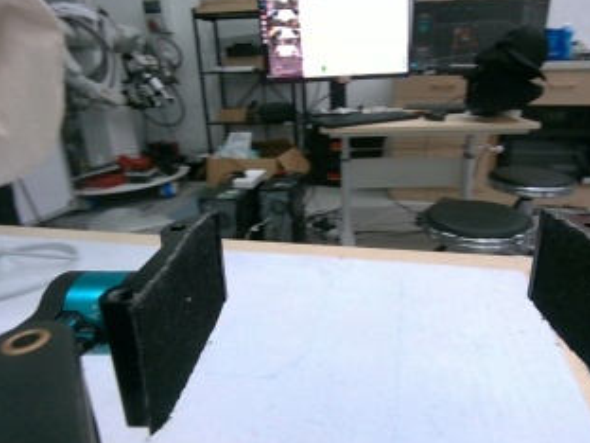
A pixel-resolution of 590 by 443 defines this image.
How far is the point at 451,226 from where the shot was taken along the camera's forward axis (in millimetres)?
1130

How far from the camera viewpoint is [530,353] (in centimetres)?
29.8

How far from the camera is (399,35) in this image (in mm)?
1660

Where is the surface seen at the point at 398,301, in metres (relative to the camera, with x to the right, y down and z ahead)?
(0.097, 0.075, 0.379)

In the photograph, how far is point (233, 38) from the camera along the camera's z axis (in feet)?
10.969

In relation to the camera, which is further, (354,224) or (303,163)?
(303,163)

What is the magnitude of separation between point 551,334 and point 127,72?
131.53 inches

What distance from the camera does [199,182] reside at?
11.284ft

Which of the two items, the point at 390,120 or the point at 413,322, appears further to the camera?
the point at 390,120

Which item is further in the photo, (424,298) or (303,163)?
(303,163)

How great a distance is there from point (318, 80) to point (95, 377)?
1.666 m

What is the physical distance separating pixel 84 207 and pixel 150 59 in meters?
1.201

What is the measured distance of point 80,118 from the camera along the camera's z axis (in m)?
3.018

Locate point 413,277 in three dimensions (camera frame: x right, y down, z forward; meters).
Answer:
(0.124, 0.058, 0.420)

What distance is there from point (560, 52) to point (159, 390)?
9.645ft

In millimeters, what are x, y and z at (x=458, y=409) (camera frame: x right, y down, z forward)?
(105, 121, 255)

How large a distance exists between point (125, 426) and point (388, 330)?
0.200m

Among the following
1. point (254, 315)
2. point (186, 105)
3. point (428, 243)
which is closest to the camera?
point (254, 315)

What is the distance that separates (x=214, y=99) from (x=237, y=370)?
346.4 cm

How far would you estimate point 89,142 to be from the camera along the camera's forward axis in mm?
3076

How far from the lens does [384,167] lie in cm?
198.5

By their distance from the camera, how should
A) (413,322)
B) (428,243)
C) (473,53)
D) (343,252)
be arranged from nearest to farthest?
(413,322), (343,252), (473,53), (428,243)

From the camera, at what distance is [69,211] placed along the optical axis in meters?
2.697
